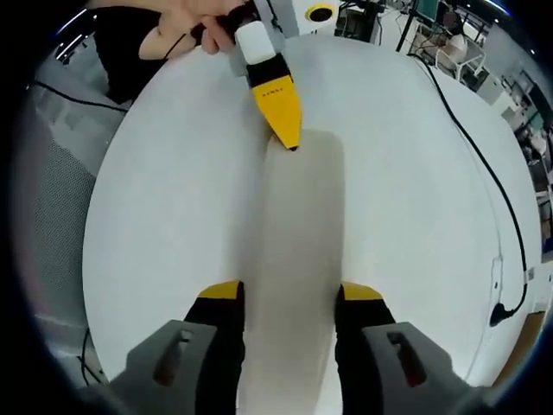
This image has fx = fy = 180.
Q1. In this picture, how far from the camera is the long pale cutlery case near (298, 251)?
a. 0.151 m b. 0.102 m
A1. b. 0.102 m

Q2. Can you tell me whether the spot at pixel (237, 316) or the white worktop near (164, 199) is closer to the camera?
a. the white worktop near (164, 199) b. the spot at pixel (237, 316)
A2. b. the spot at pixel (237, 316)

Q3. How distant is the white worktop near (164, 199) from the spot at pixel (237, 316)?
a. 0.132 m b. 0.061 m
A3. a. 0.132 m

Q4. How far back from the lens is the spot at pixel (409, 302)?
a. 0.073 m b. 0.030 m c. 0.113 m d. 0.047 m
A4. c. 0.113 m

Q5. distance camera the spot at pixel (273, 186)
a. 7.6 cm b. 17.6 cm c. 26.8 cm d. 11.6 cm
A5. d. 11.6 cm

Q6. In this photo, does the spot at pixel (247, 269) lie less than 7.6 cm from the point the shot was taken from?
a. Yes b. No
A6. b. No

